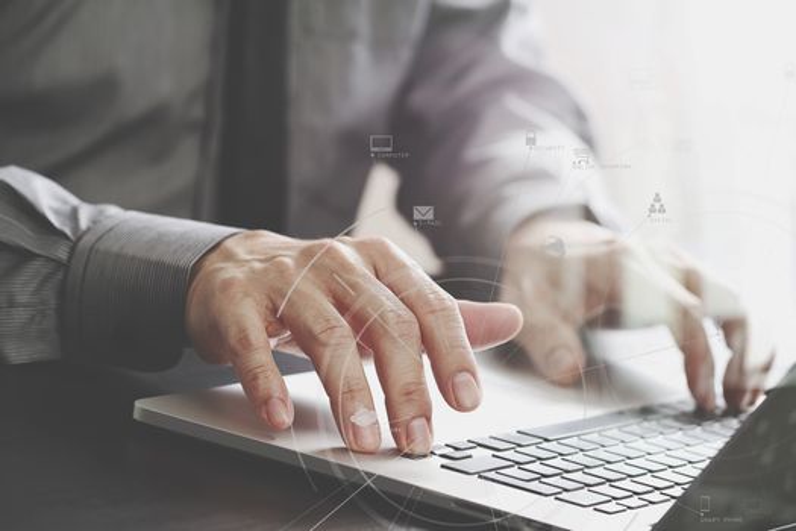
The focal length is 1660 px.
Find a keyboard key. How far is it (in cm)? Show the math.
Position in the image: (579, 425)
Opposite edges: (520, 431), (637, 416)
Apparent span = √((637 - 520)² + (431 - 416)²) = 118 px
Actual span ≈ 5.9 cm
Distance from the camera = focal length · actual span / apparent span = 1660 · 5.9 / 118 = 83.0 cm
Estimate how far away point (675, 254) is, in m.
0.806
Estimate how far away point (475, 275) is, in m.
0.845
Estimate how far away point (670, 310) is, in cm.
80.6
